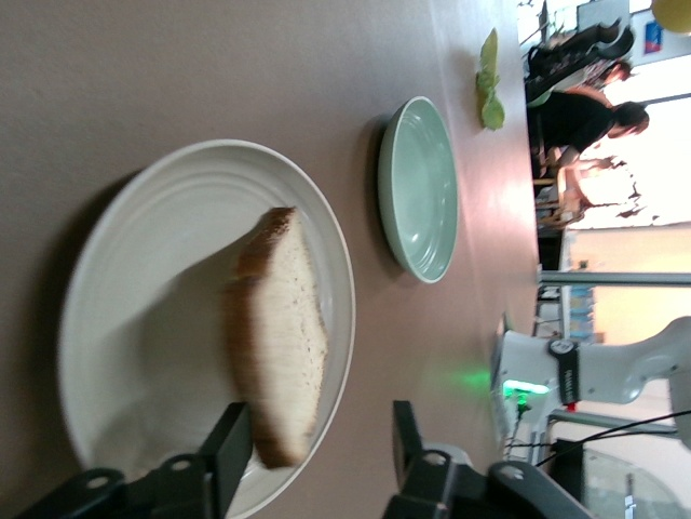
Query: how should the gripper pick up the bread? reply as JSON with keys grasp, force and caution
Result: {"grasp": "pinch across the thickness of the slice, one finger on each face", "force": "light", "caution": "don't squash the soft crumb or knock the plate"}
Query: Let me know the depth of the beige plate at (141, 239). Tell me briefly.
Result: Somewhere near 0.191 meters.
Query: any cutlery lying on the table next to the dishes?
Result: No, none visible.
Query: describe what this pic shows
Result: A sideways view of a table with a slice of bread on a white plate, an empty green bowl and a green leafy sprig, with black gripper fingers in the foreground and a white robot arm and people in the background.
